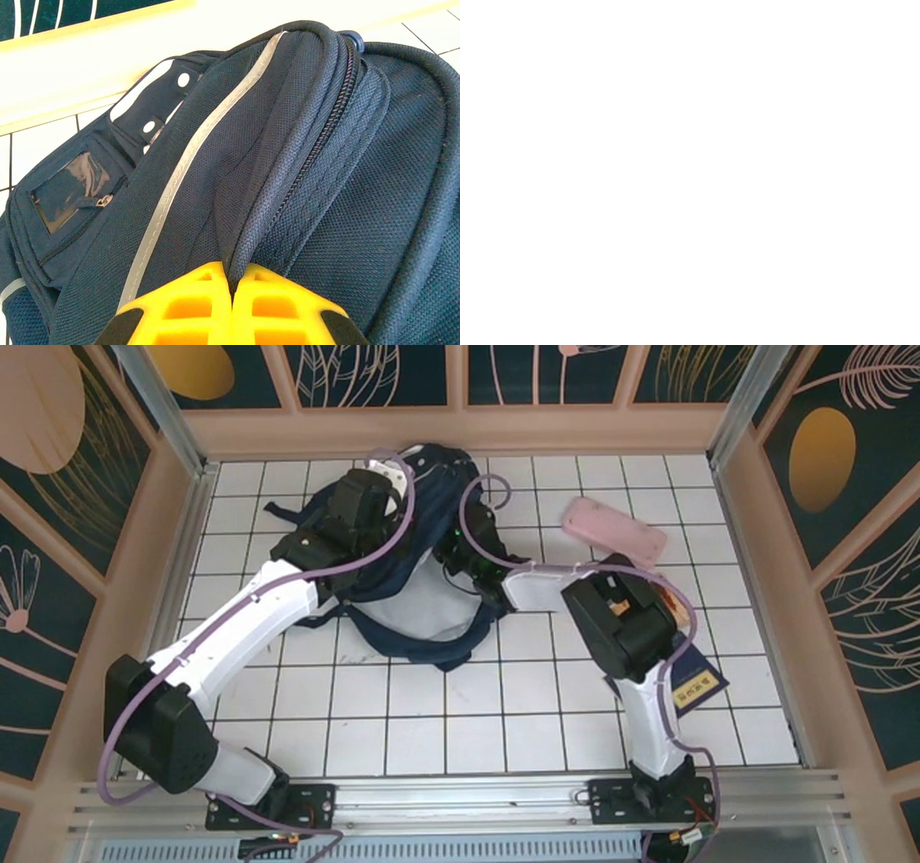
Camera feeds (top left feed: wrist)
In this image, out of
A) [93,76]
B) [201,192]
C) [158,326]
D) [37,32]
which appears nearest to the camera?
[158,326]

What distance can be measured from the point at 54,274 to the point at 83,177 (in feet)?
0.375

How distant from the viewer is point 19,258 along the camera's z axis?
278 mm

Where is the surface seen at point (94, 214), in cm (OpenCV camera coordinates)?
(-14.4, 4.3, 30.3)

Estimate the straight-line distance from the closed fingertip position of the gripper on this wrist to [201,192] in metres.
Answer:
0.040

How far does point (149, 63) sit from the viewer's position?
0.459m

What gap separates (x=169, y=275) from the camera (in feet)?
0.388

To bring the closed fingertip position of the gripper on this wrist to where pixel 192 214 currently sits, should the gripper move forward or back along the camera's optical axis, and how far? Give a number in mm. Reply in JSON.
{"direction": "forward", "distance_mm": 26}

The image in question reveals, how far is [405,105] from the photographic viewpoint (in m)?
0.104

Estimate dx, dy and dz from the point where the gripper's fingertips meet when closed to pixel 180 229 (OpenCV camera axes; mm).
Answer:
(-22, -10, 28)

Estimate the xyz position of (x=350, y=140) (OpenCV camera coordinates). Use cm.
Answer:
(4.2, -1.2, 9.8)

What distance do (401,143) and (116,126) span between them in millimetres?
322

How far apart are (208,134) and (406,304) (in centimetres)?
9.3

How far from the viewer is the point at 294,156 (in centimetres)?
8.8

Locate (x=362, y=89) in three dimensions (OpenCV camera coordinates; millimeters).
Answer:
(48, -30, 100)

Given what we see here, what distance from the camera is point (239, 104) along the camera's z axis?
126 mm

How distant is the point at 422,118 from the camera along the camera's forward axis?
10.0cm

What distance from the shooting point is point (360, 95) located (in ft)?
0.327

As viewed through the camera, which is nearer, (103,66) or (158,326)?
(158,326)

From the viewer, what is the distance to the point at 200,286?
7.4cm

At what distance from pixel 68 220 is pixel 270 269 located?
0.932ft

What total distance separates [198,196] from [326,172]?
0.053 meters

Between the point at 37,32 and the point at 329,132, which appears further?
the point at 37,32

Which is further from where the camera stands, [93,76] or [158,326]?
[93,76]

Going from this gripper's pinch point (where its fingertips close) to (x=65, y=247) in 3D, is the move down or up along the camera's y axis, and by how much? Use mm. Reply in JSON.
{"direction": "down", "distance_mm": 40}

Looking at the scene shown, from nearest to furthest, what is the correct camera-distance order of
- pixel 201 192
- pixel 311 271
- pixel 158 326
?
1. pixel 158 326
2. pixel 311 271
3. pixel 201 192

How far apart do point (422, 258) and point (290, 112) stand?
2.30 inches
